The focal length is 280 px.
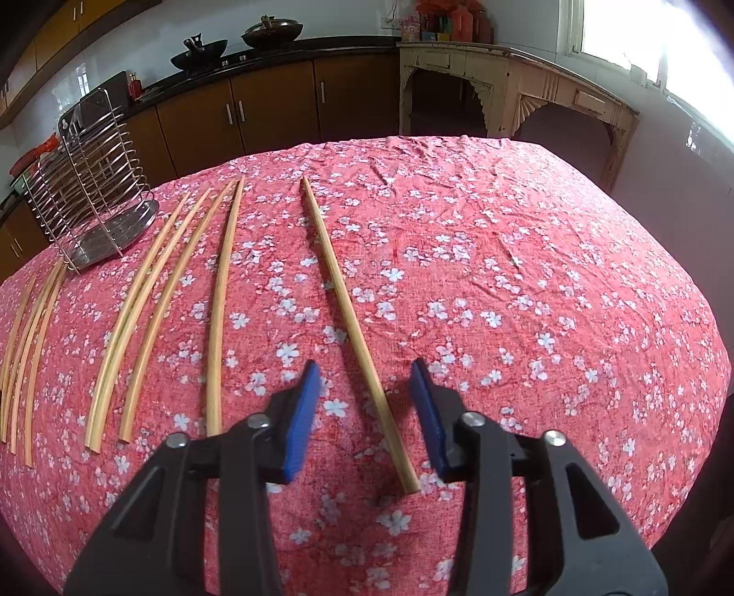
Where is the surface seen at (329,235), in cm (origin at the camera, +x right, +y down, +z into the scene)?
(-2.6, -4.5, 19.5)

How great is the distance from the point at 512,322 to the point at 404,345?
6.5cm

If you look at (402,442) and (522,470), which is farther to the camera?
(402,442)

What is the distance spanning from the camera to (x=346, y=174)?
0.855 feet

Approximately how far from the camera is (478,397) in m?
0.118

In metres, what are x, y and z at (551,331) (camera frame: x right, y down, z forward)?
(0.109, 0.019, 0.140)

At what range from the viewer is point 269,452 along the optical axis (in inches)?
2.68

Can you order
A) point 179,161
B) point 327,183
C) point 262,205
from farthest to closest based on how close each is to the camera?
point 179,161 → point 327,183 → point 262,205

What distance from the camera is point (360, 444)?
0.351ft

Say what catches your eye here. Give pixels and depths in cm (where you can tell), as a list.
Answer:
- cream side table (528,83): 47.1 cm
- rack (92,184)
- lone chopstick (340,294): 15.5 cm

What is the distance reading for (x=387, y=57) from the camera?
94.4 cm

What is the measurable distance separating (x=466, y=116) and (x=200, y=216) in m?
1.279

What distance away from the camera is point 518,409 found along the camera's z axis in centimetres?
11.2

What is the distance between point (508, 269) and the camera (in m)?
0.174

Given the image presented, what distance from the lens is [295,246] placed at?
18.9 cm

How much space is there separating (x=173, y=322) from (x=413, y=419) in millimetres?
150

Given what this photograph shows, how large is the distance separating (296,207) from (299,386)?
6.55 inches

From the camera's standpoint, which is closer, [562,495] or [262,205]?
[562,495]
